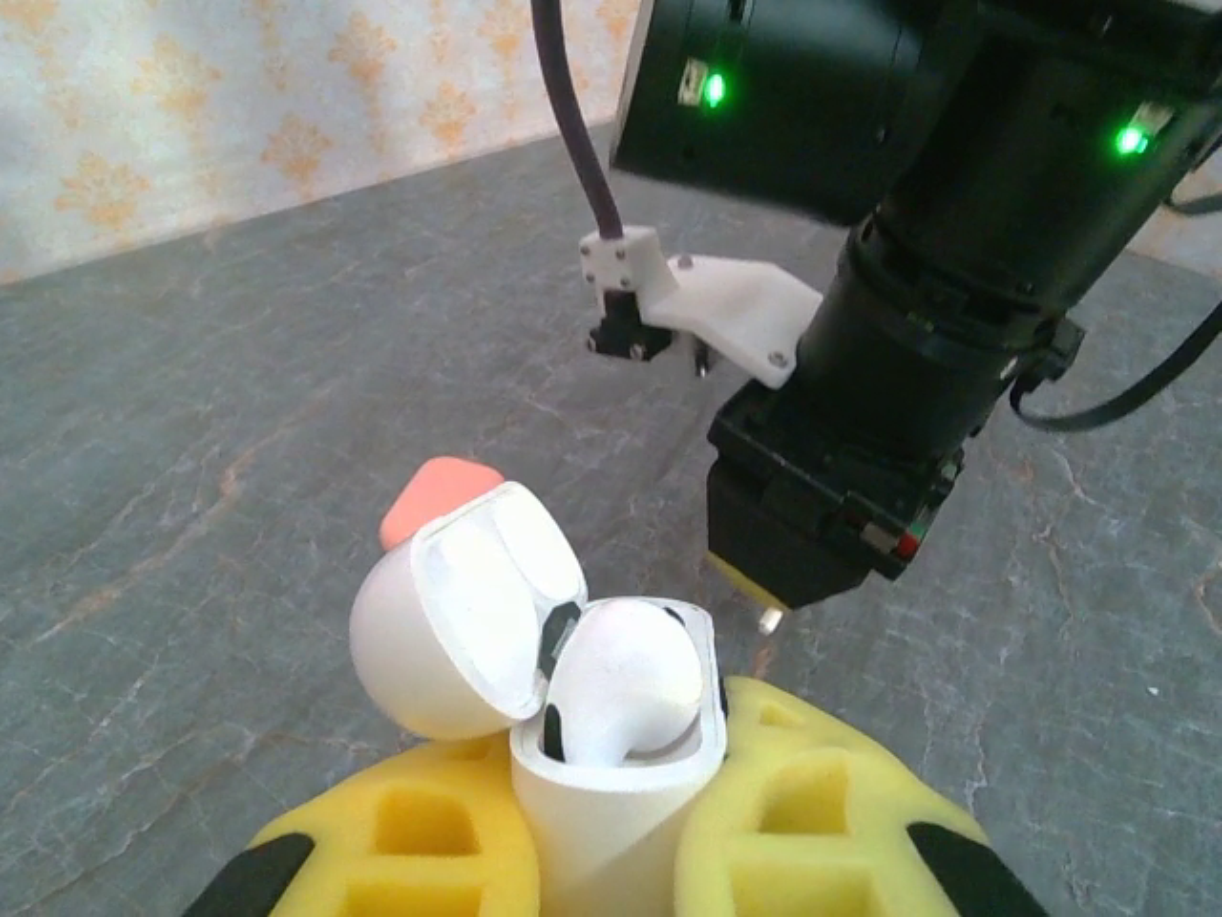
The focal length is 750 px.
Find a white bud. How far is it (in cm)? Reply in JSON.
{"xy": [631, 675], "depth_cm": 7.1}
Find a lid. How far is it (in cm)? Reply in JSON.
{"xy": [468, 612], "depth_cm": 7.2}
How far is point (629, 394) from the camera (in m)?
0.426
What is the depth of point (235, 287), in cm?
49.6
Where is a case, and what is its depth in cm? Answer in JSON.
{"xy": [573, 822], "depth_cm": 6.5}
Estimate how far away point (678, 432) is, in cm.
40.2
